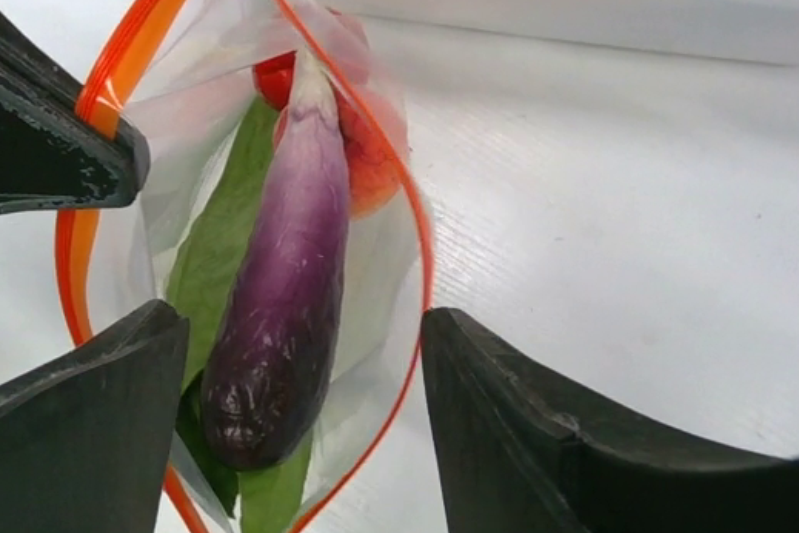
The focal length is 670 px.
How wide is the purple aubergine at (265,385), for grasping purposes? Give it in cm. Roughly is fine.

4 cm, roughly.

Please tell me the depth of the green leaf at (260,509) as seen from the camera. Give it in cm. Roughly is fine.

The depth is 22 cm.

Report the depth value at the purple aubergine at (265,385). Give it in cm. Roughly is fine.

Looks like 21 cm.

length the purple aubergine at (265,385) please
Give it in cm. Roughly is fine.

I make the purple aubergine at (265,385) about 13 cm.

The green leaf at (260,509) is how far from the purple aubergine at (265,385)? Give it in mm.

Around 46 mm.

